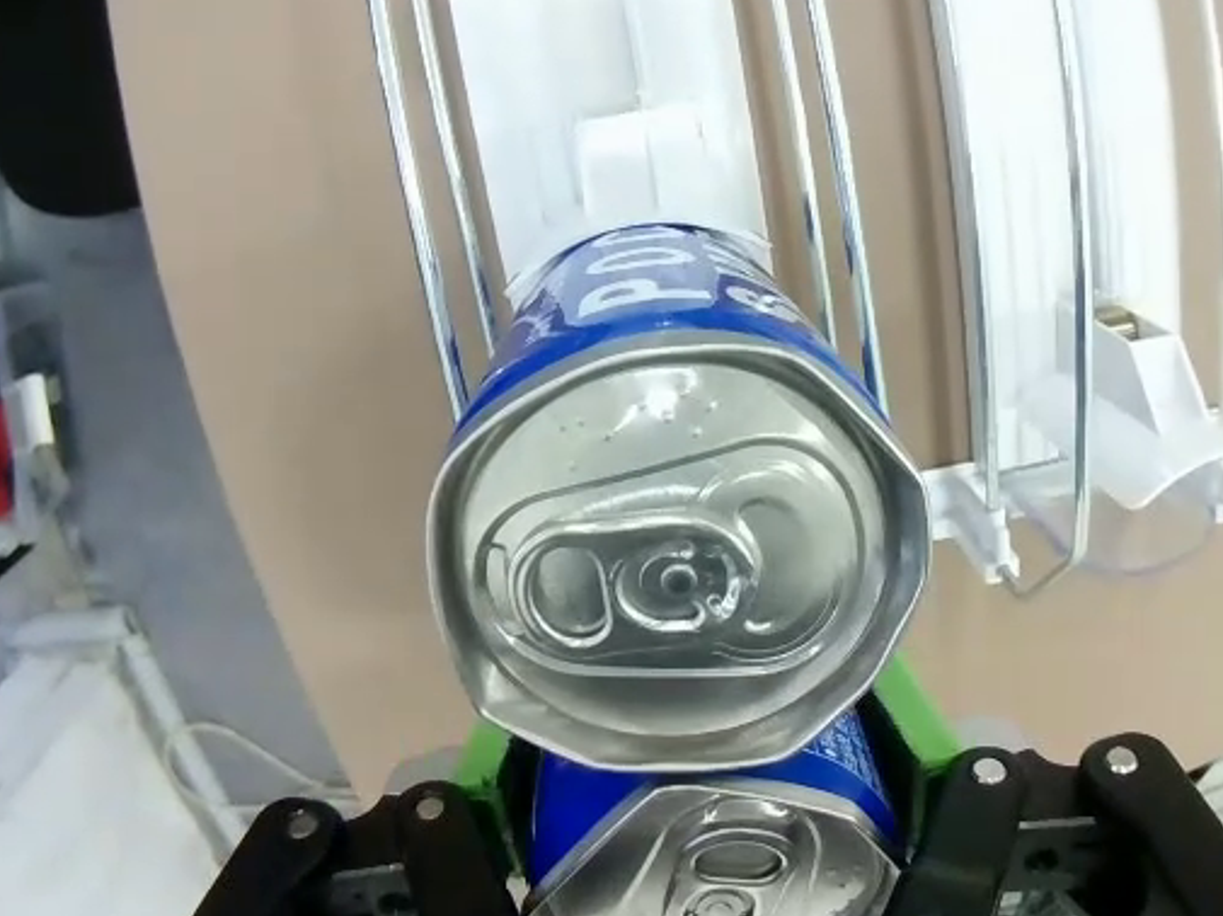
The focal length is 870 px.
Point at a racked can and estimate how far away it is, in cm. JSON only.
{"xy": [679, 529], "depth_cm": 8.1}
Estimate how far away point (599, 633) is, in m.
0.085
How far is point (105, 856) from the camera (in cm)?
112.1
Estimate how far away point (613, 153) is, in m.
0.200
